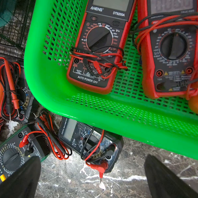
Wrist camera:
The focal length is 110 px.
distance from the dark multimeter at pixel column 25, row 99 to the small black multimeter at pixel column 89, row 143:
15 cm
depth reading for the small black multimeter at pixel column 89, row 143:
19 cm
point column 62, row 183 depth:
24 cm
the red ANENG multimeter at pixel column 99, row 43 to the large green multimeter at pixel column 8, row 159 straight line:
28 cm
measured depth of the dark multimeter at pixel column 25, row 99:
22 cm
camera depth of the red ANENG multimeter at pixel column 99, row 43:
19 cm
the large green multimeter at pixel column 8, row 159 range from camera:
22 cm
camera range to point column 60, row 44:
18 cm
